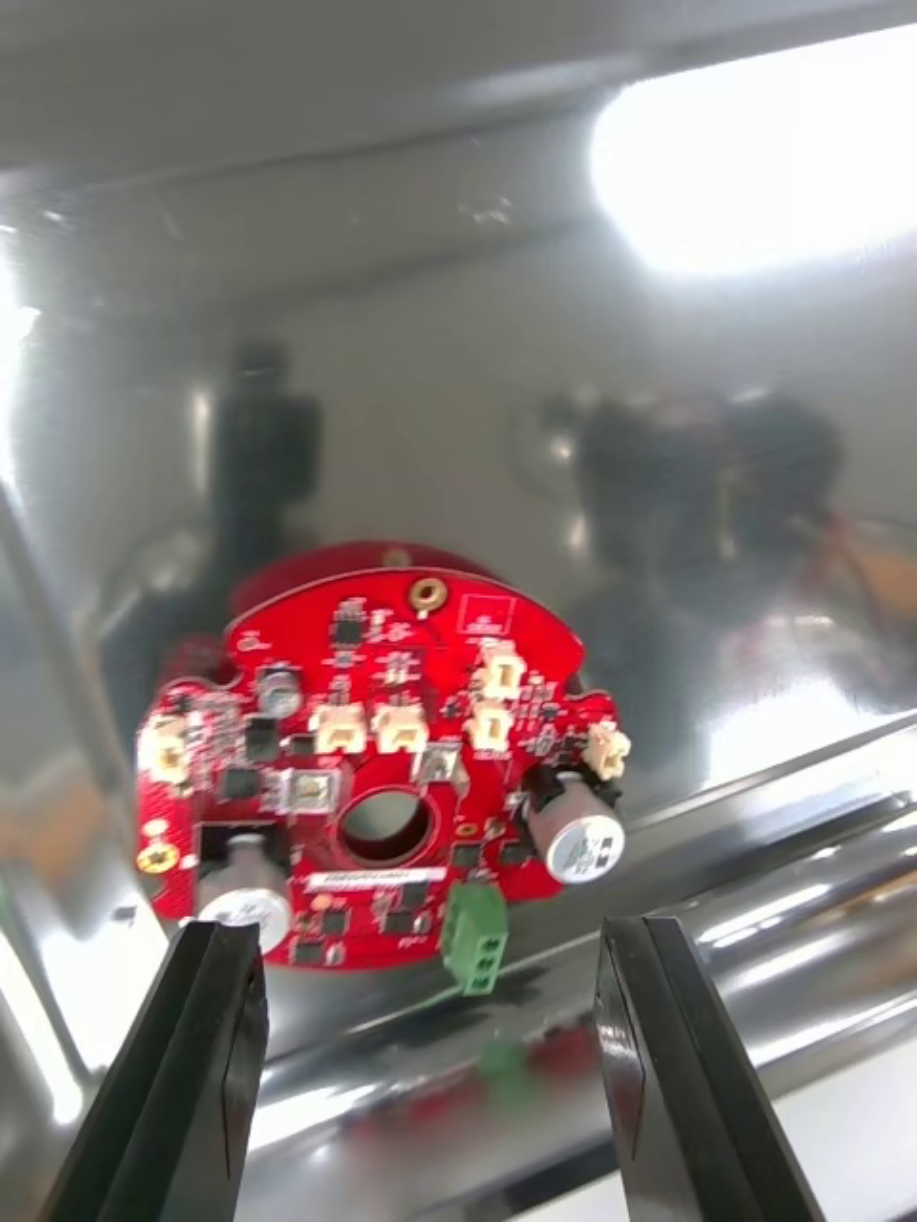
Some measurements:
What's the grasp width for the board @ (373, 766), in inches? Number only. 3.5
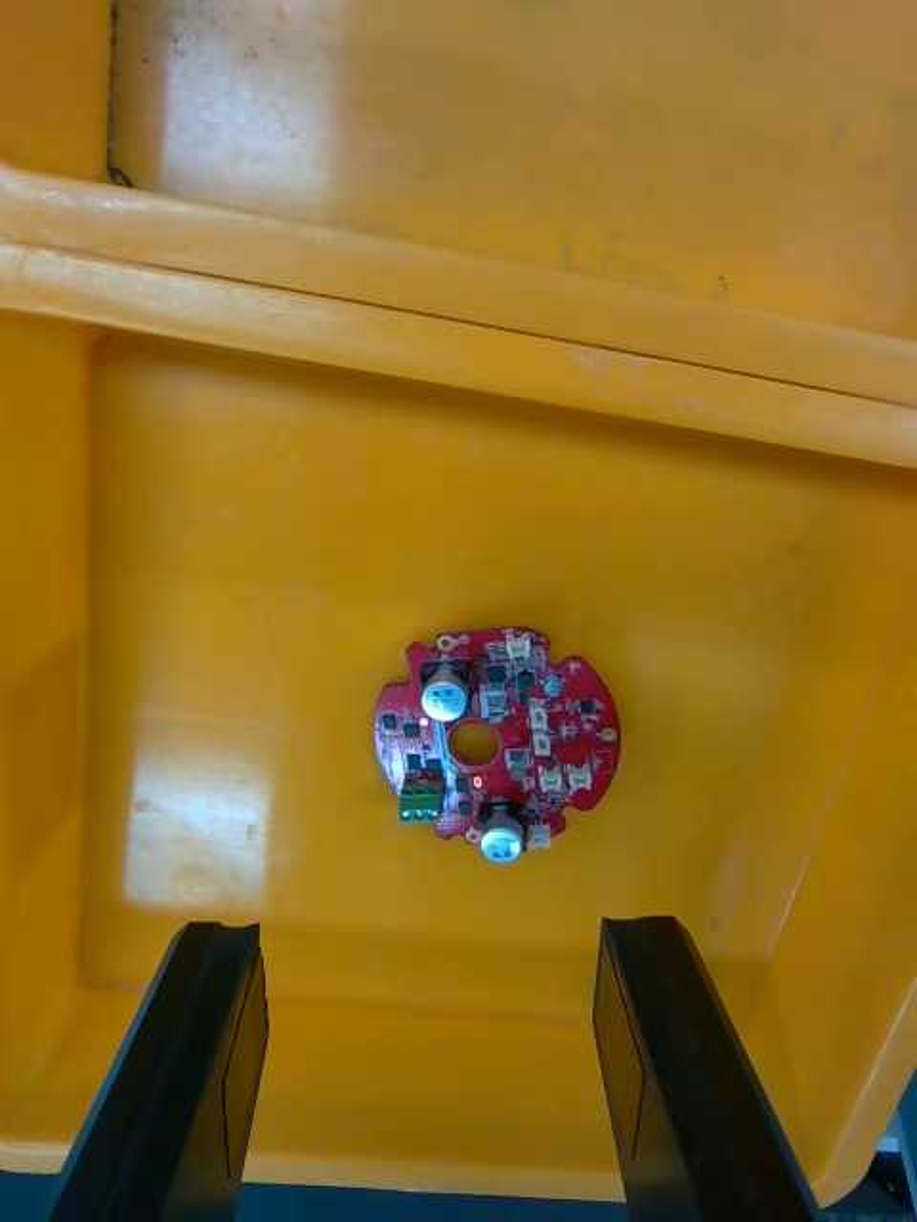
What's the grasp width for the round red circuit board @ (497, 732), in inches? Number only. 3.7
